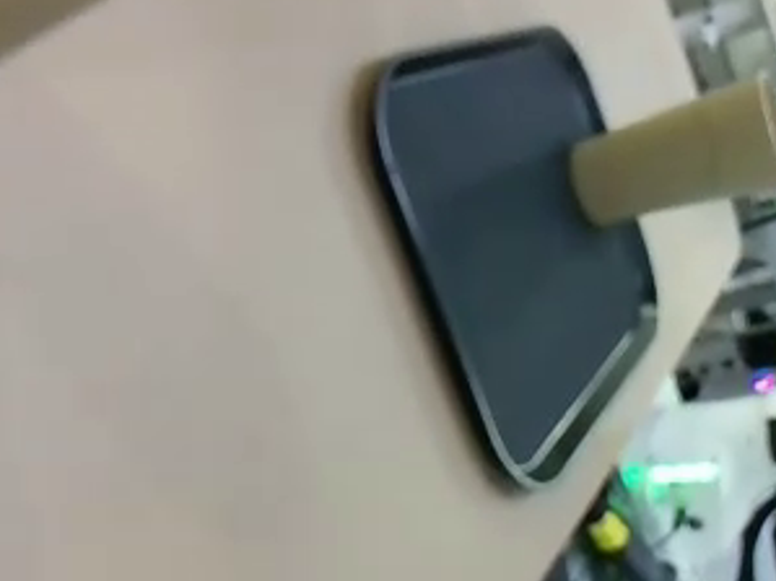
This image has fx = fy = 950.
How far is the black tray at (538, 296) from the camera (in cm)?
61.2
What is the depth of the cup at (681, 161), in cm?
68.6
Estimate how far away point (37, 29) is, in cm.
23.1
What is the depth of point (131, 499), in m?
0.312
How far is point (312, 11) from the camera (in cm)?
46.1
